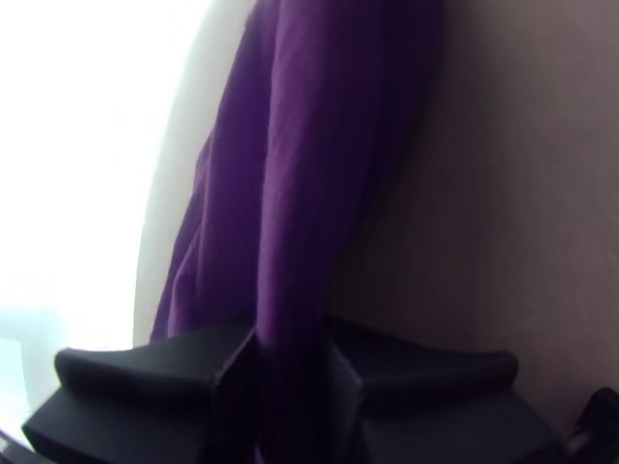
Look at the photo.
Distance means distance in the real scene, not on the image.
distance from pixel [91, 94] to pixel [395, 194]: 23.2 inches
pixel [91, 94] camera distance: 15.9 inches
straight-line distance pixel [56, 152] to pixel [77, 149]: 1.7 inches
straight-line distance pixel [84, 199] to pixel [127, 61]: 11.6 inches
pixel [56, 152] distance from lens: 14.7 inches
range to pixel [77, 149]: 15.8 inches
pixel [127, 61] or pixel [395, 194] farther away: pixel [127, 61]
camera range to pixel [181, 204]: 10.1 inches
